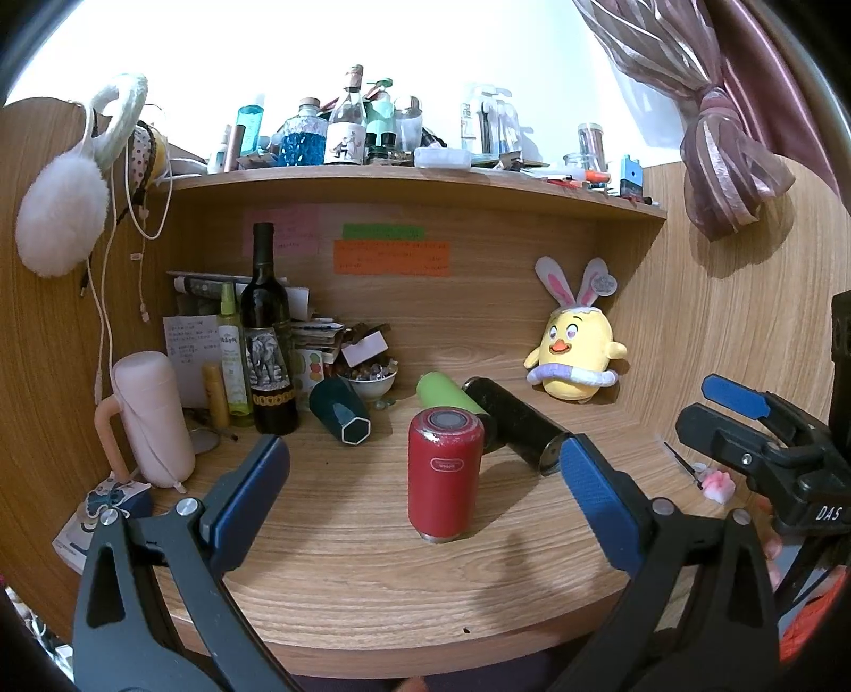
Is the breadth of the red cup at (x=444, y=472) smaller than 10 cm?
yes

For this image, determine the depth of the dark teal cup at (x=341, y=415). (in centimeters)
41.8 cm

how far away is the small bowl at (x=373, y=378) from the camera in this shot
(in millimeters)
532 mm

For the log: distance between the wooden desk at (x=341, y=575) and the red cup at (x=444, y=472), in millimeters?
136 mm

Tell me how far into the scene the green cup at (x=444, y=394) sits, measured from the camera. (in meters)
0.473 m

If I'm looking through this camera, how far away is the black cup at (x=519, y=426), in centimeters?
40.3 cm

